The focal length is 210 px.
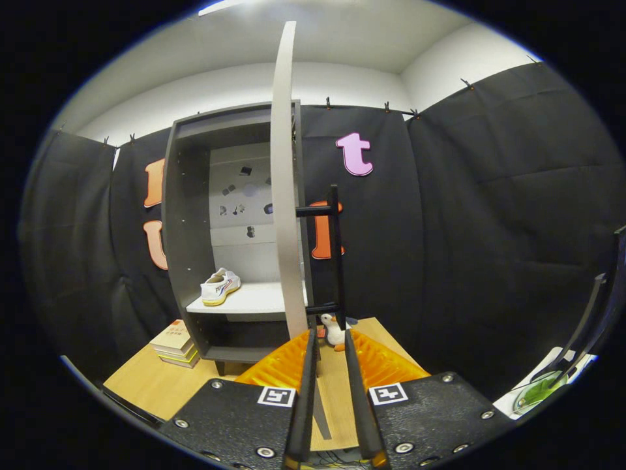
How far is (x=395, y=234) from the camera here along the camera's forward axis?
3.312 feet

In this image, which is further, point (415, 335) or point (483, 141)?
point (415, 335)

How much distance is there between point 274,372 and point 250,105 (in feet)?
2.259

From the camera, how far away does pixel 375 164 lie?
3.314 ft

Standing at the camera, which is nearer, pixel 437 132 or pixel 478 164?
pixel 478 164

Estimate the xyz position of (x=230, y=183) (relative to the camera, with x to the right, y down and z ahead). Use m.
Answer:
(-0.310, -0.224, 0.740)

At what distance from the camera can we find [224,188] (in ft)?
2.420

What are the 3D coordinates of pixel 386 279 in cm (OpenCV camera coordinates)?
(36.9, 25.7, 101.1)

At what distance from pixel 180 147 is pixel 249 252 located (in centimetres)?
47.6

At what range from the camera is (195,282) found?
565mm

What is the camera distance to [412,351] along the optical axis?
1008 mm

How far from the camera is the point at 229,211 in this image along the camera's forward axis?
73.8 centimetres

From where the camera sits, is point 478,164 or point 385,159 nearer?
point 478,164

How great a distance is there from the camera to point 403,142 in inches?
39.92

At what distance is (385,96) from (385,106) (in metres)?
0.185

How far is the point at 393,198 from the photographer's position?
100.9 cm

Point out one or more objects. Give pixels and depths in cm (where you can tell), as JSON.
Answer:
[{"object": "shoe cabinet", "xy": [187, 228], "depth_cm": 55.3}, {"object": "white shoe", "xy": [220, 286], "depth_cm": 52.3}, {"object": "cabinet door", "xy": [285, 196]}]

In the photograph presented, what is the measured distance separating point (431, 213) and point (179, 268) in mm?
1125
